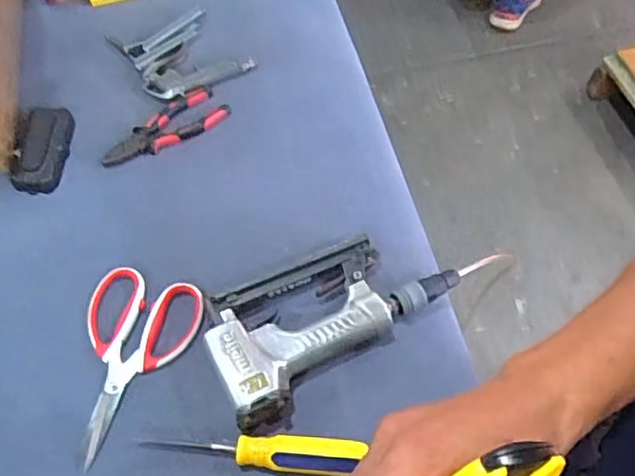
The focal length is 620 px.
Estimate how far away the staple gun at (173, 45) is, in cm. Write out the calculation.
Opposite edges: (108, 39), (256, 67)
Physical span across the line of sight ~ 18.7 cm
Span in pixels = sqrt((256 - 108)**2 + (67 - 39)**2) = 151 px
Distance = focal length * physical span / span in pixels = 620 * 18.7 / 151 = 76.8 cm
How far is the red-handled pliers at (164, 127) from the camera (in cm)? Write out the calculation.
Opposite edges: (101, 163), (212, 97)
Physical span across the line of sight ~ 14.8 cm
Span in pixels = sqrt((212 - 101)**2 + (163 - 97)**2) = 129 px
Distance = focal length * physical span / span in pixels = 620 * 14.8 / 129 = 71.1 cm
